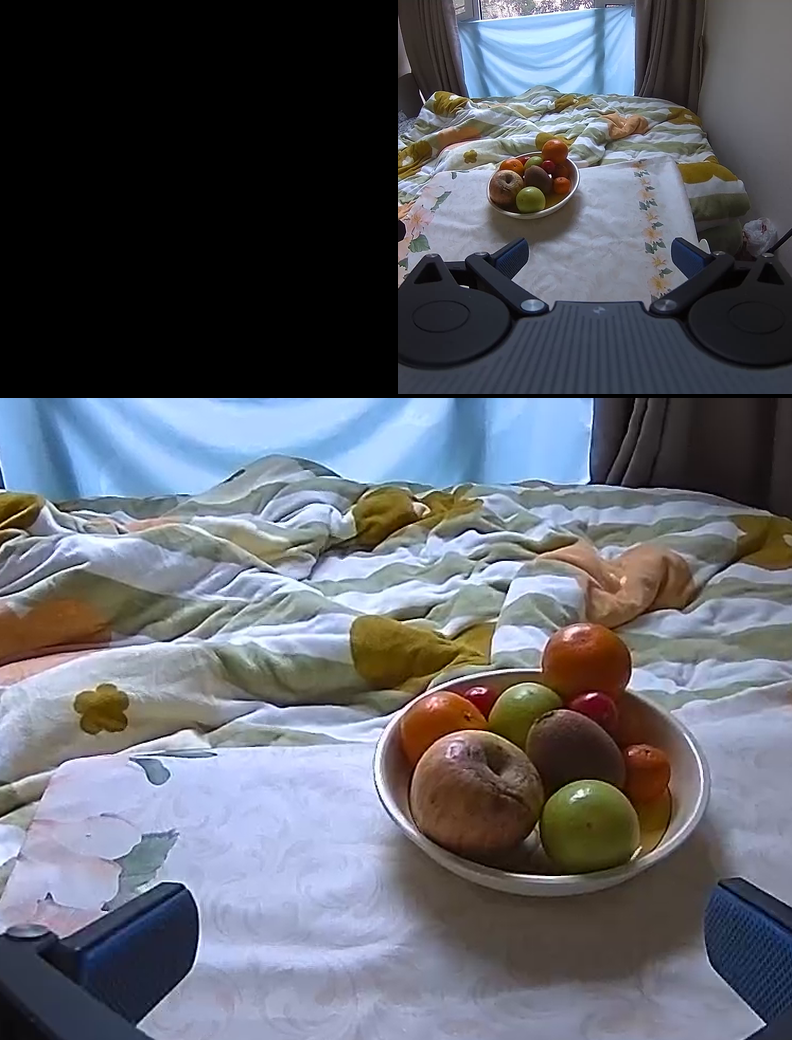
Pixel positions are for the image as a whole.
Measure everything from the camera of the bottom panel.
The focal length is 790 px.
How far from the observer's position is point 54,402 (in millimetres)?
1491

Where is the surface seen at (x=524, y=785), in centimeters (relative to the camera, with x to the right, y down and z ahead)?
(6.6, 3.5, 40.5)

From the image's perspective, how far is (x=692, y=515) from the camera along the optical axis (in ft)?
4.175

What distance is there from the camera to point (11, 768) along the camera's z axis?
787mm

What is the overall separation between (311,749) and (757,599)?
2.510 feet

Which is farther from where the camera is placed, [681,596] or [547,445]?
[547,445]

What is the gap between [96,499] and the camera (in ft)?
4.652

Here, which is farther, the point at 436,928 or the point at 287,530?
the point at 287,530

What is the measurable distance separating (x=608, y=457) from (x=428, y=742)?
4.204 ft

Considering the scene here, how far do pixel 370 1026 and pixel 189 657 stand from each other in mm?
628

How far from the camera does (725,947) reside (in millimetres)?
128

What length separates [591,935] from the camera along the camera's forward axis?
391 millimetres

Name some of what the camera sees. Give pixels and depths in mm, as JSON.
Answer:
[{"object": "green apple", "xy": [590, 824], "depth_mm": 386}, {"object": "pale bowl", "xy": [685, 807], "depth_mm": 433}, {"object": "kiwi", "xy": [576, 747], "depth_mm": 432}, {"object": "wrinkled brown apple", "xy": [478, 792], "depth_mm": 391}]

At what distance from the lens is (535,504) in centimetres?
133.2

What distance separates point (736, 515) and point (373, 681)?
78.6 cm

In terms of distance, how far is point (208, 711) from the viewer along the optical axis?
0.866 meters

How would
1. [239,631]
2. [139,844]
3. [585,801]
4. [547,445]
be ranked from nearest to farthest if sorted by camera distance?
[585,801] → [139,844] → [239,631] → [547,445]

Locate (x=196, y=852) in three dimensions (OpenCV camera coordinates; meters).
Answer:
(-0.118, 0.079, 0.453)
